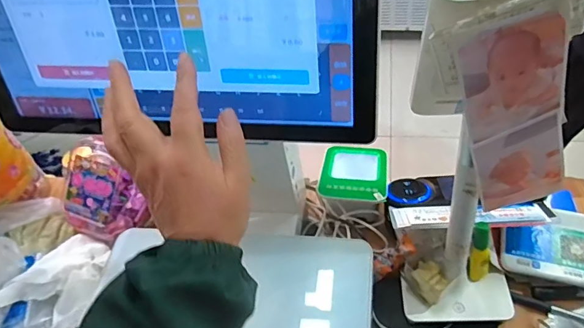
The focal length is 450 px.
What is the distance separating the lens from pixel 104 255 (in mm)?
715

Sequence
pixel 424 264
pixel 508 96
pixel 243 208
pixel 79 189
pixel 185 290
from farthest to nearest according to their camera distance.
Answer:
pixel 79 189 → pixel 424 264 → pixel 508 96 → pixel 243 208 → pixel 185 290

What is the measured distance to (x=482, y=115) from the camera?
1.422 ft

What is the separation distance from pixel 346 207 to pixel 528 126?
1.119ft

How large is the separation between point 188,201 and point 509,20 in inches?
11.92

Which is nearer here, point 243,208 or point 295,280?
point 243,208

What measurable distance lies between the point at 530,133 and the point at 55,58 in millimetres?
472

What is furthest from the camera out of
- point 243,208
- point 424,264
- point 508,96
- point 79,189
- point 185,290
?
point 79,189

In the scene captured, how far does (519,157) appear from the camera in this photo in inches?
19.13

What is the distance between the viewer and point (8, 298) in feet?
2.195

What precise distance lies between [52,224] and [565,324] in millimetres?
796

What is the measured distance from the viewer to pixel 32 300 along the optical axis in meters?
0.694

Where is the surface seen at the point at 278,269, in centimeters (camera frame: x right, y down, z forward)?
(-1.6, 14.5, 64.4)

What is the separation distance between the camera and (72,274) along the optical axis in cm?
69.3

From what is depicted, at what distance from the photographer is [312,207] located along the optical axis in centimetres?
77.7

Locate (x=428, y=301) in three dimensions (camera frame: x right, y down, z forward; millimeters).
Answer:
(185, 184, 606)

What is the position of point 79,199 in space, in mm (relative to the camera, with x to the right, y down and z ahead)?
(-322, 52, 733)

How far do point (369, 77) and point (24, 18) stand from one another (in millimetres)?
302

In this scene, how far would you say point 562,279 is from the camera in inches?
24.09

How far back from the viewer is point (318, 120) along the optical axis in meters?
0.411

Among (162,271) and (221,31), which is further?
(221,31)

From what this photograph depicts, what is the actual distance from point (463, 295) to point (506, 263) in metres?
0.082
